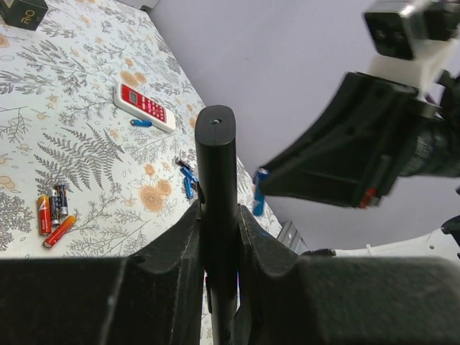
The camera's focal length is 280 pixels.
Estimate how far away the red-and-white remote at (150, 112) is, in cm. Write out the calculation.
True span ≈ 13.2 cm
Opposite edges: (114, 91), (175, 126)
Apparent span = √((175 − 114)² + (126 − 91)²) = 70 px
Depth = focal length × true span / apparent span = 280 × 13.2 / 70 = 52.8 cm
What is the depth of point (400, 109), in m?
0.199
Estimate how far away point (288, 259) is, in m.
0.075
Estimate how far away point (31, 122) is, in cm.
35.0
